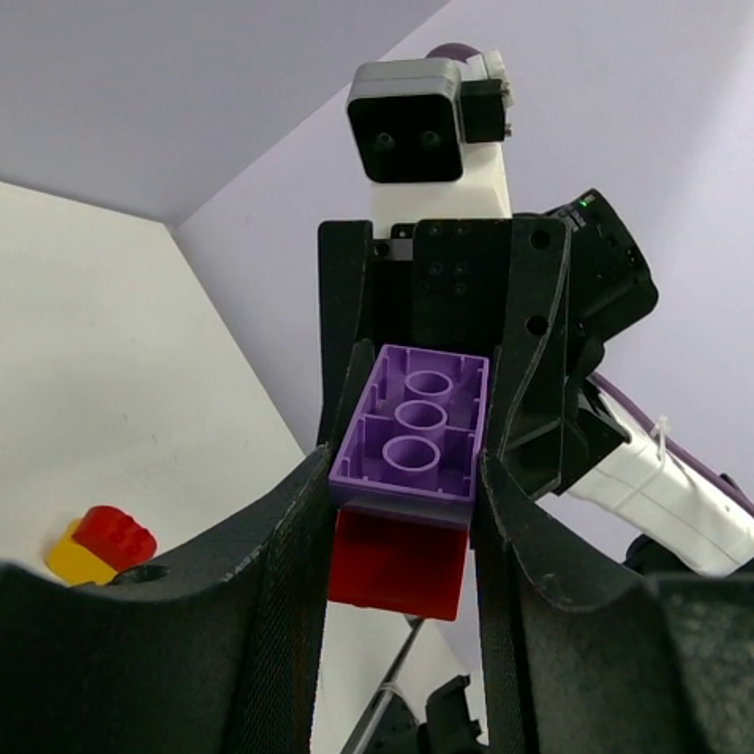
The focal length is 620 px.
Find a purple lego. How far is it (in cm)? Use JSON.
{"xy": [405, 465], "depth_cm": 14.2}
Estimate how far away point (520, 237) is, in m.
0.219
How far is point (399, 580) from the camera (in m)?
0.143
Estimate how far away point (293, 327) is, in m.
0.931
